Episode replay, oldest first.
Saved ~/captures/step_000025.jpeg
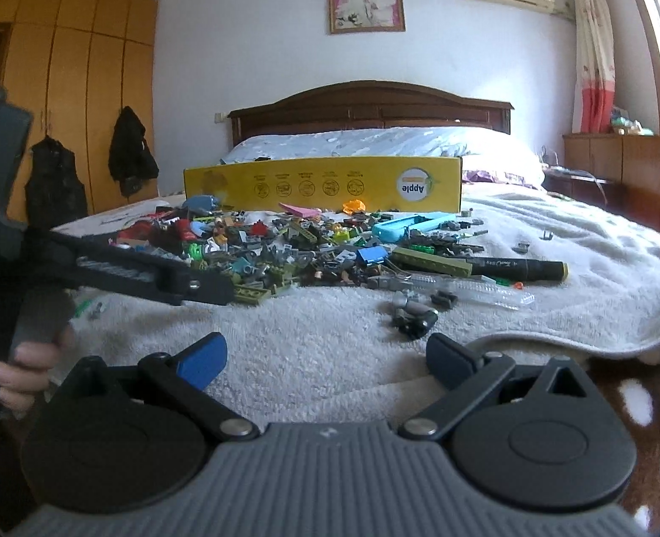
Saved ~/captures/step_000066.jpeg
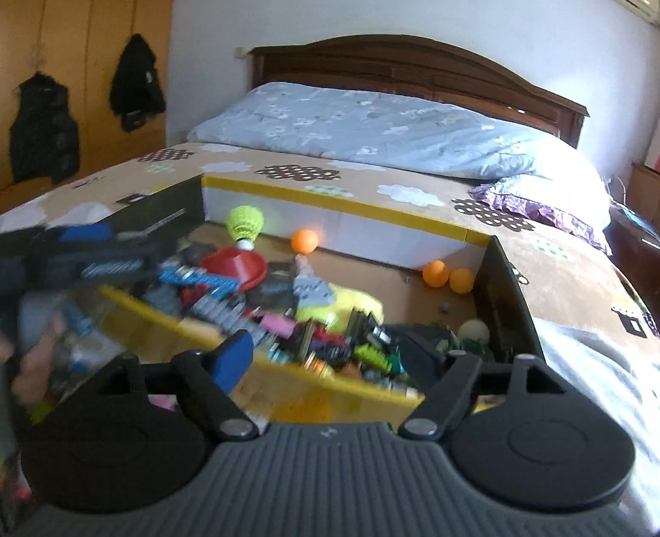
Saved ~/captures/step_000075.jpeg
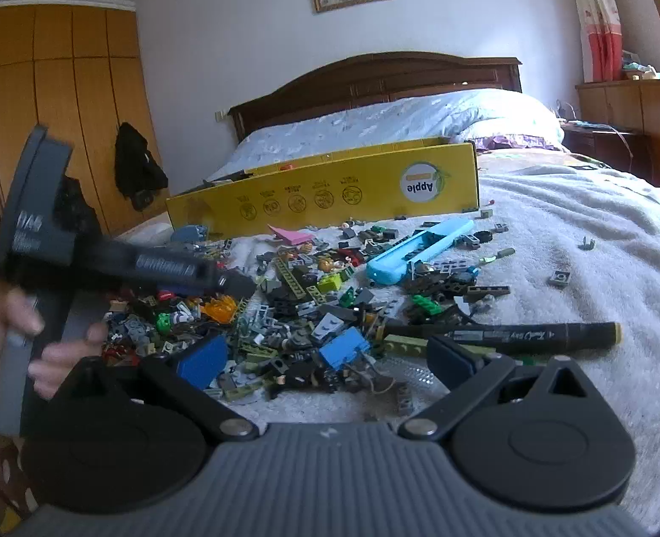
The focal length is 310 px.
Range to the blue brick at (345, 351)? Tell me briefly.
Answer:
About 0.17 metres from the camera.
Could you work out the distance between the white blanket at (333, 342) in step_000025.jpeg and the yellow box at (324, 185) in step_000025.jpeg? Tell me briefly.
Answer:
0.39 metres or so.
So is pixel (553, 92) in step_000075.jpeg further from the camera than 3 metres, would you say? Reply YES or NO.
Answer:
NO
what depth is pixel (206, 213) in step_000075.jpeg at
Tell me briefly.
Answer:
Around 0.48 metres.
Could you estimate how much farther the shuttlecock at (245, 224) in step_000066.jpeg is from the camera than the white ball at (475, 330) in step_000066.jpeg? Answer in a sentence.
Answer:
It's 0.15 metres farther away.
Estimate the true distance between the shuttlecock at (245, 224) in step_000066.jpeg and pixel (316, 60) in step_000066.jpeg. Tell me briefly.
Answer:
Somewhere around 1.69 metres.
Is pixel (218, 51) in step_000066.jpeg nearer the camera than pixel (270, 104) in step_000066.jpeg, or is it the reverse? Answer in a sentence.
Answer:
That's pixel (270, 104) in step_000066.jpeg.
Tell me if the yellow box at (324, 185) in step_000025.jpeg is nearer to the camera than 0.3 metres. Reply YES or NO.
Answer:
NO
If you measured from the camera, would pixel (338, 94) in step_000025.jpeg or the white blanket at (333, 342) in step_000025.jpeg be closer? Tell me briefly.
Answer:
Closer: the white blanket at (333, 342) in step_000025.jpeg
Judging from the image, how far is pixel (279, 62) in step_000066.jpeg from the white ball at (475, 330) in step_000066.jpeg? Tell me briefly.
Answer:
roughly 2.04 metres
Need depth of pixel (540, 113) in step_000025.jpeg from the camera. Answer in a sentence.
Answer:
That's 1.77 metres.
